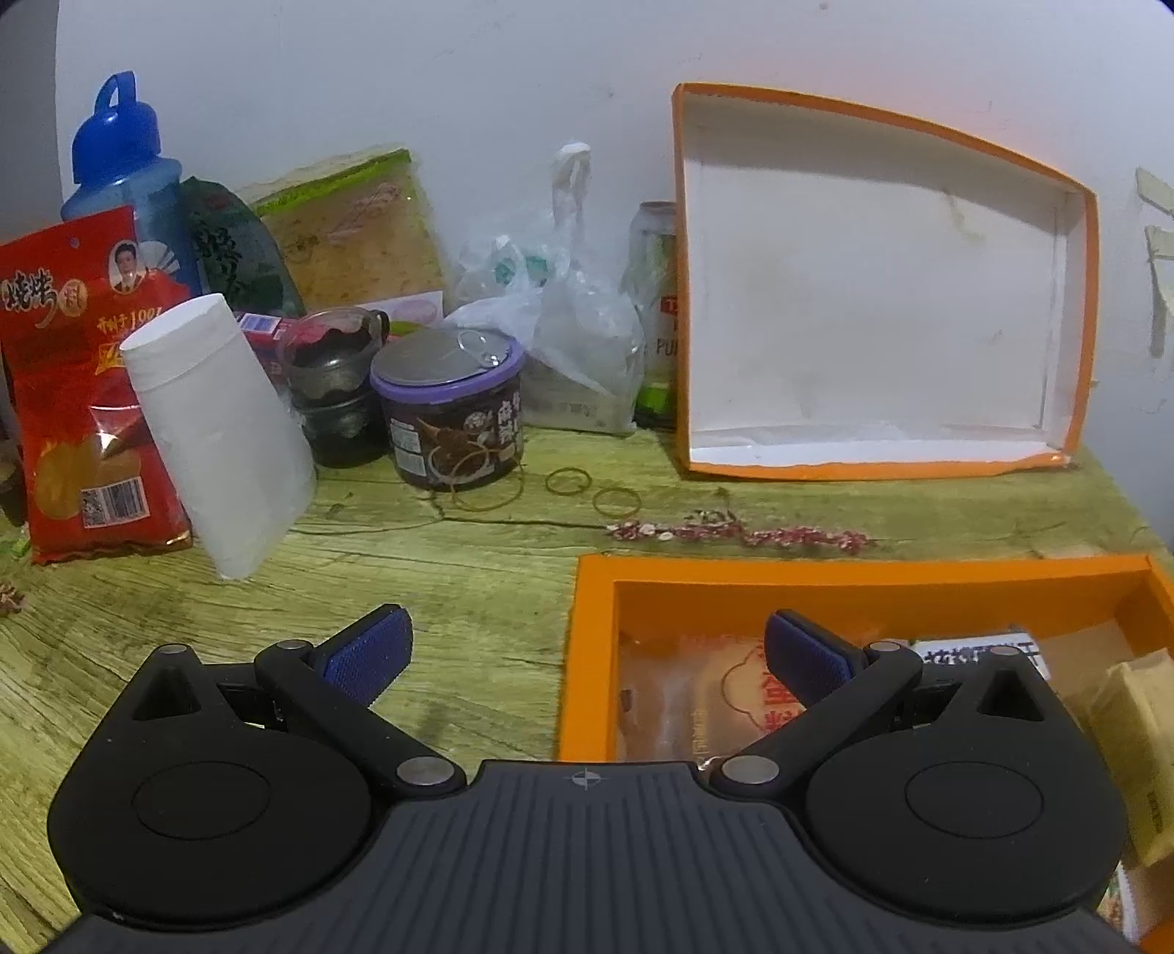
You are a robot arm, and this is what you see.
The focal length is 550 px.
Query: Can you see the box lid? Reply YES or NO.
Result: YES
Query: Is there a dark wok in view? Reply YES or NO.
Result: NO
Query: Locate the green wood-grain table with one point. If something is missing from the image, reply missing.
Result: (456, 573)
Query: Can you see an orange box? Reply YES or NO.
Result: YES
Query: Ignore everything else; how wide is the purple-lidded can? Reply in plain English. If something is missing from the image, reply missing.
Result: I'd say 92 mm.
